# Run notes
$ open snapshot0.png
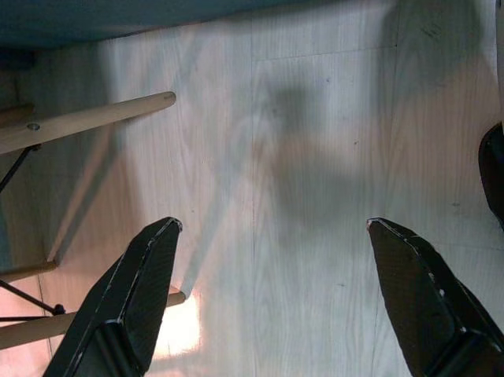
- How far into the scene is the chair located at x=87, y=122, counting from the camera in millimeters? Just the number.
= 450
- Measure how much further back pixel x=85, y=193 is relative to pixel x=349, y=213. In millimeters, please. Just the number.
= 219
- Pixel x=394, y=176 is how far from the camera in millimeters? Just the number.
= 444
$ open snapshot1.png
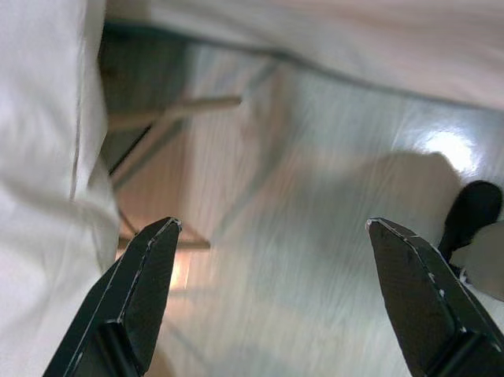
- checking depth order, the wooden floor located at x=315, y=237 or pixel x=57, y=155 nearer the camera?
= pixel x=57, y=155
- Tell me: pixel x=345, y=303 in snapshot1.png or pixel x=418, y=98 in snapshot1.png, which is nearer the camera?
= pixel x=418, y=98 in snapshot1.png
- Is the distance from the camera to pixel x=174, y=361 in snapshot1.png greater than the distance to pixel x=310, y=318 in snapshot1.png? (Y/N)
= Y.
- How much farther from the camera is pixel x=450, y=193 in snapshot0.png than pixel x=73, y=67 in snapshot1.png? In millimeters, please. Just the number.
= 169
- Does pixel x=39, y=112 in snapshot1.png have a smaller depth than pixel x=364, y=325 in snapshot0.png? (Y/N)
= Y.
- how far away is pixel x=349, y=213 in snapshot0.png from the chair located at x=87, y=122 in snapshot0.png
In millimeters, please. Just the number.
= 398
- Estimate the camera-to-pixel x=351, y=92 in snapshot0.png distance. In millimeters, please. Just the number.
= 451
